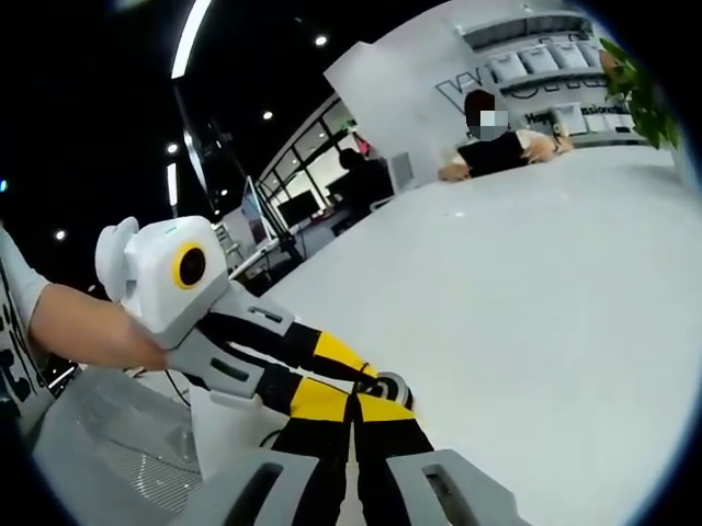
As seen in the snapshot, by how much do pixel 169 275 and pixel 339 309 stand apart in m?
0.241

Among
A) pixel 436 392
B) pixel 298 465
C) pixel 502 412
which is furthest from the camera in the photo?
pixel 436 392

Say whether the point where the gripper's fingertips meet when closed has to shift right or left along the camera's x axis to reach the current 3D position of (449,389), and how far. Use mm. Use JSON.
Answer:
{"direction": "right", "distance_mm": 60}

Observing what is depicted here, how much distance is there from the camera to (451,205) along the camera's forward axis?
47.4 cm

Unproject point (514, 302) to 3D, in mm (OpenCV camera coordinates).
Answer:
(136, 20, 161)

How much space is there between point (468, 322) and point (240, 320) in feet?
0.587

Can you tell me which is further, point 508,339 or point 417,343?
point 417,343

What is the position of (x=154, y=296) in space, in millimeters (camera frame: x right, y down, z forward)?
(-108, 10, 91)

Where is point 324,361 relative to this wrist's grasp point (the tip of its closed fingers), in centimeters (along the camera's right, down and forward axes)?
(-2.3, -0.7, 2.1)

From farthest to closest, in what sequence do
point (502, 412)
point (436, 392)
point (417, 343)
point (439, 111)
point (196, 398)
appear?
1. point (439, 111)
2. point (196, 398)
3. point (417, 343)
4. point (436, 392)
5. point (502, 412)

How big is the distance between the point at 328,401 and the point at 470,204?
1.519ft

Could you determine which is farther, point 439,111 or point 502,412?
point 439,111

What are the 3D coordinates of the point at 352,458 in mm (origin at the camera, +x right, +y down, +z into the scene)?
(-1, 118, 119)

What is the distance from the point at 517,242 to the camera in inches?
8.92

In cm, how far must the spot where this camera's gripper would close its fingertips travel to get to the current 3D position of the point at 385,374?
3.4

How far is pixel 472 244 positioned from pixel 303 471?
308mm

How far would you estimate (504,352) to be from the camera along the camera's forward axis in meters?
0.132

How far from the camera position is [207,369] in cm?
11.3

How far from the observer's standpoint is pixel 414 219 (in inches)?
20.30

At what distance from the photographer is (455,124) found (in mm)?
1411

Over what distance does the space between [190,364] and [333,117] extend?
3.058 m

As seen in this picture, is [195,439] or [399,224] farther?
[399,224]

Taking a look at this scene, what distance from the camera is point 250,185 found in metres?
0.663

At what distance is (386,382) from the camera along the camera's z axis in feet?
0.481

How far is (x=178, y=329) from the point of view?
0.360 ft

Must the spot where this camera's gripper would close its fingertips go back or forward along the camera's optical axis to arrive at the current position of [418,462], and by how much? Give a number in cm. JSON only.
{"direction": "back", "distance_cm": 7.6}
